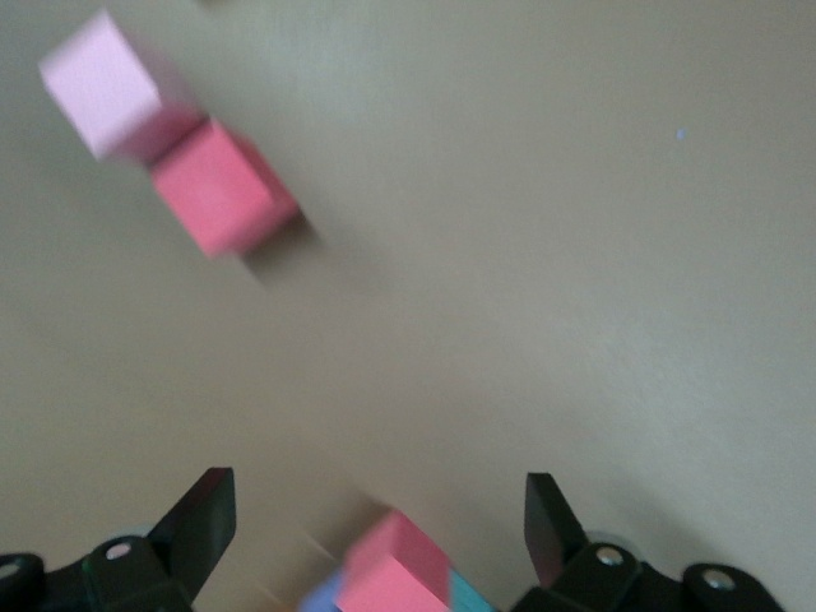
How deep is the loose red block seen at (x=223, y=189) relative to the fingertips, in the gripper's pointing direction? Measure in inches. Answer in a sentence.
In the pointing direction, the distance still to close between the jaws and the loose red block seen at (x=223, y=189) is 6.4 inches.
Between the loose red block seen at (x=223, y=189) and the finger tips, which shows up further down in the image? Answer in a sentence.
In the image, the finger tips appear further down.
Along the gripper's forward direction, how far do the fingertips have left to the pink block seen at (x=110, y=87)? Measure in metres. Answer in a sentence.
The axial distance from the jaws to the pink block seen at (x=110, y=87) is 0.162 metres.
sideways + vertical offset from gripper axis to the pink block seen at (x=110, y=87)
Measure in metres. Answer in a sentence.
The in-plane displacement from the gripper axis to the pink block seen at (x=110, y=87) amounts to 0.180 metres to the left and 0.190 metres up.
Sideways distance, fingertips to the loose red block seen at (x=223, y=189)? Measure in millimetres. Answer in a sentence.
Laterally, the loose red block seen at (x=223, y=189) lies away from the gripper tips by 111 millimetres to the left.
